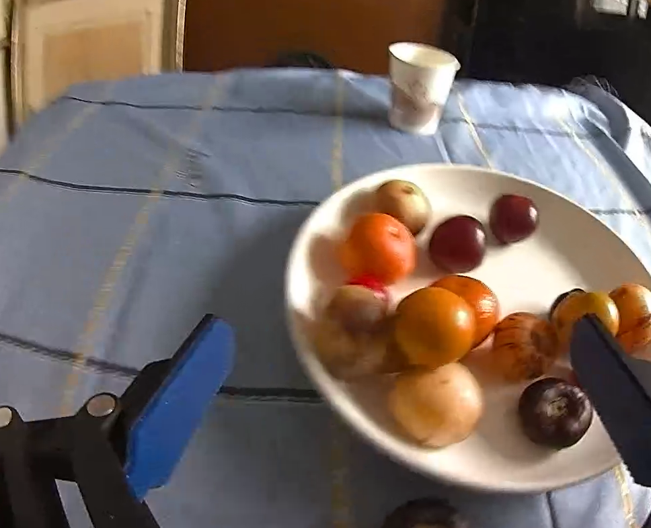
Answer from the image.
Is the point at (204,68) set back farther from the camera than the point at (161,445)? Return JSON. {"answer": true}
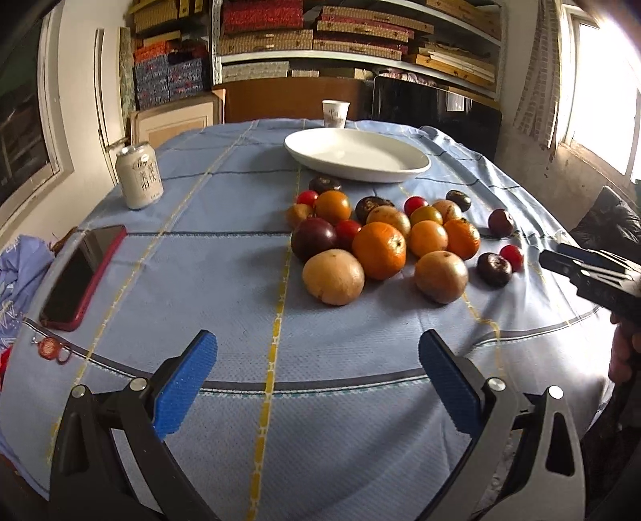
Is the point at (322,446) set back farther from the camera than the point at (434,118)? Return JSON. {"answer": false}
